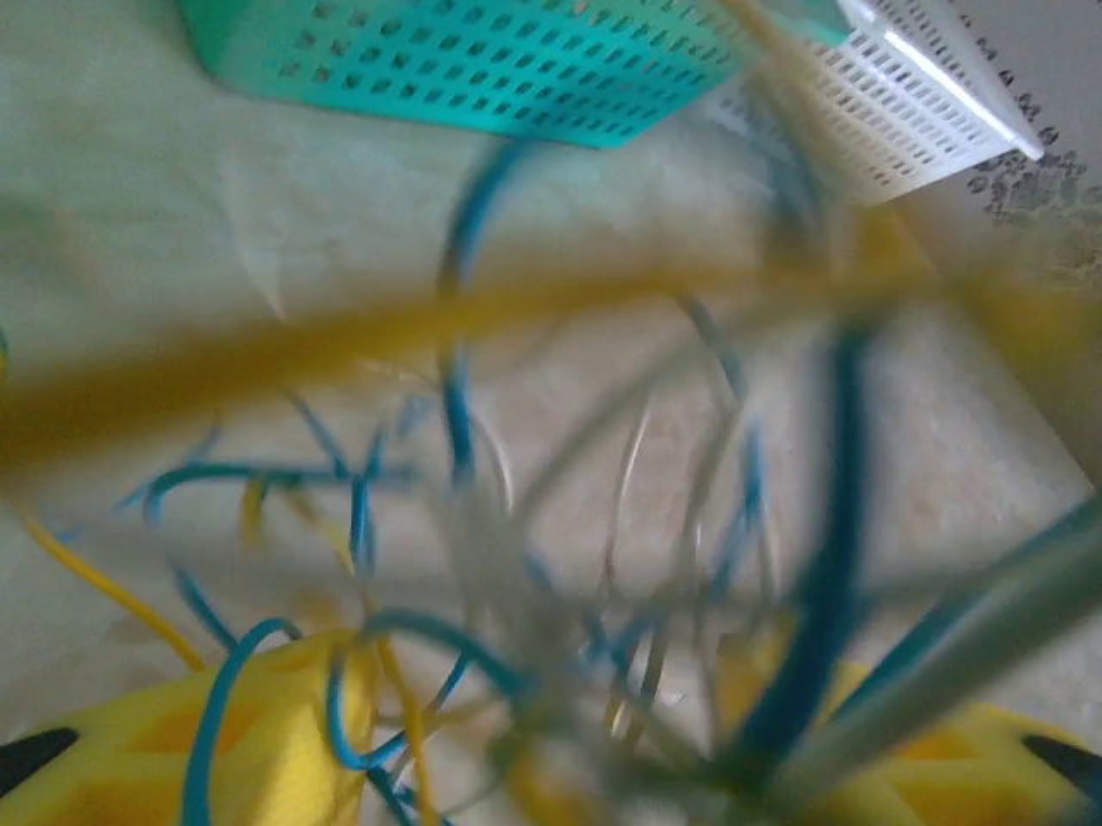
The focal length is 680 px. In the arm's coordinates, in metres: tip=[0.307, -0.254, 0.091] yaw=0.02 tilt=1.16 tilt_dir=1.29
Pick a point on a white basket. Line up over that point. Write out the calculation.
White basket: at (916, 107)
Spot straight below the gripper: (343, 745)
Gap right in the picture ≈ 0.237 m
Gap up in the picture ≈ 0.336 m
Picture right, in the arm's axes = (cos(yaw), sin(yaw)) = (cos(0.02), sin(0.02)) = (1.000, 0.020)
Picture up, in the arm's axes = (-sin(yaw), cos(yaw)) = (-0.020, 1.000)
Move = gap right · picture right + gap up · picture up = 0.237 · (1.000, 0.020) + 0.336 · (-0.020, 1.000) = (0.230, 0.341) m
Goal = tip + move = (0.307, -0.254) + (0.230, 0.341) = (0.537, 0.087) m
Length of the move = √(0.230² + 0.341²) = 0.411 m
Lined up before the move (within 0.02 m)? 0.411 ≥ 0.02, so no
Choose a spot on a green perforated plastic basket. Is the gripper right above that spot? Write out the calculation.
Green perforated plastic basket: at (557, 69)
Spot straight below the gripper: (343, 745)
Gap right in the picture ≈ 0.020 m
Gap up in the picture ≈ 0.216 m
Picture right, in the arm's axes = (cos(yaw), sin(yaw)) = (cos(0.02), sin(0.02)) = (1.000, 0.020)
Picture up, in the arm's axes = (-sin(yaw), cos(yaw)) = (-0.020, 1.000)
Move = gap right · picture right + gap up · picture up = 0.020 · (1.000, 0.020) + 0.216 · (-0.020, 1.000) = (0.016, 0.216) m
Goal = tip + move = (0.307, -0.254) + (0.016, 0.216) = (0.323, -0.038) m
Length of the move = √(0.016² + 0.216²) = 0.217 m
Lined up (within 0.02 m)? 0.217 ≥ 0.02, so no
